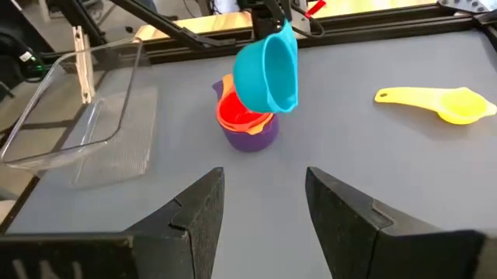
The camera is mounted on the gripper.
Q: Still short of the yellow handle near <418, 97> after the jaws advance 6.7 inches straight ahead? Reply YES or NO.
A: YES
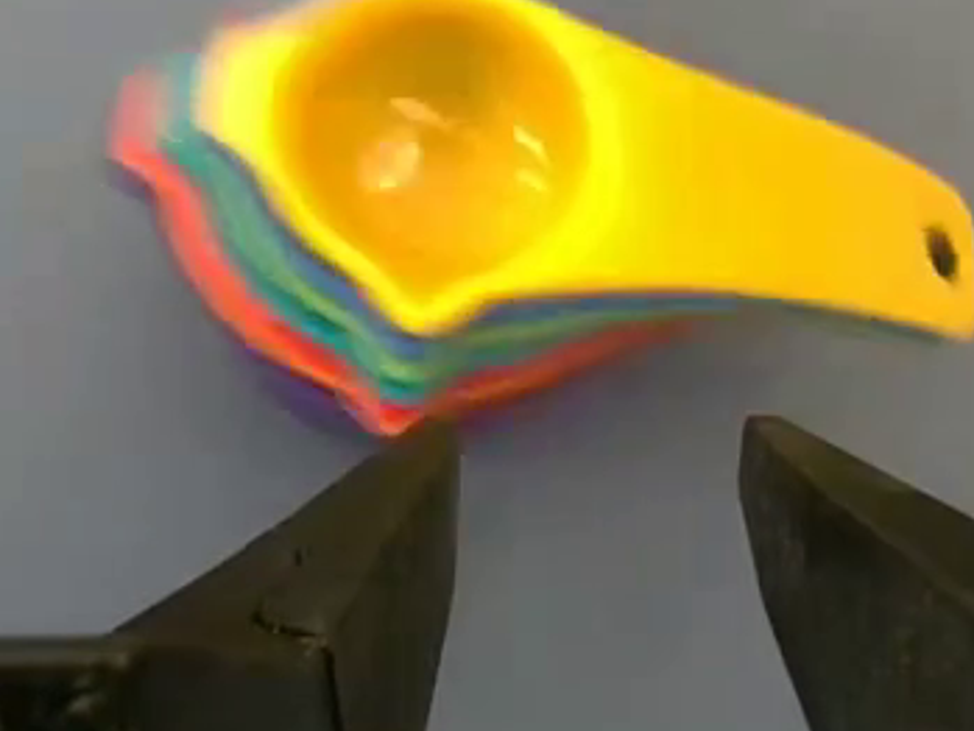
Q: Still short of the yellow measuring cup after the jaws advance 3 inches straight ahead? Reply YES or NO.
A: NO
